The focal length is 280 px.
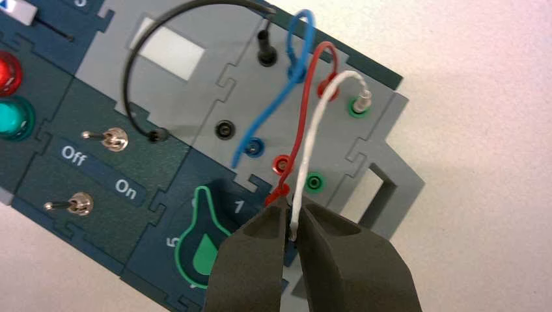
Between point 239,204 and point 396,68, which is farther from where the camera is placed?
point 396,68

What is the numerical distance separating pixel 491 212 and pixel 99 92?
350mm

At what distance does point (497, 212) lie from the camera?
258 mm

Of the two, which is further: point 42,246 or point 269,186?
point 42,246

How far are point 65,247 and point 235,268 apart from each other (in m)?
0.321

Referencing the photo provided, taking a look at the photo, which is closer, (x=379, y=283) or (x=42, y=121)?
(x=379, y=283)

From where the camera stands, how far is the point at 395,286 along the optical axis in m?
0.070

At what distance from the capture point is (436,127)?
0.261 metres

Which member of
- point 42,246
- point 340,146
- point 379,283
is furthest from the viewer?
point 42,246

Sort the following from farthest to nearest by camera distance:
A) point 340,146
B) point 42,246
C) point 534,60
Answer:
point 42,246 → point 534,60 → point 340,146

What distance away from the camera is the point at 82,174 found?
0.198 metres

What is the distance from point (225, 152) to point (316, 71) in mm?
81

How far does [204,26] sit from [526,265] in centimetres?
35.0

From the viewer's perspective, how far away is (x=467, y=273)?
0.862 ft

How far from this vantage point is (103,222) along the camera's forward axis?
0.652 ft

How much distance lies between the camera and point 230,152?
0.620 feet

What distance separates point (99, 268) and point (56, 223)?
12.0 cm

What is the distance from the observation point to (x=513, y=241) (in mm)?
258

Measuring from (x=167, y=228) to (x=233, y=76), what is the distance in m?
0.115

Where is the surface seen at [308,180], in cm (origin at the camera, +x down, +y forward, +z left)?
(1.7, 18.4, -2.3)

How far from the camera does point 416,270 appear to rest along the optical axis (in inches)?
10.50

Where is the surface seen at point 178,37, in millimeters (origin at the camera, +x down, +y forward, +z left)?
(-81, 190, 66)

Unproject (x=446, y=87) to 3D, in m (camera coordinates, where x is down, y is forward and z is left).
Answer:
(-0.063, 0.259, -0.162)
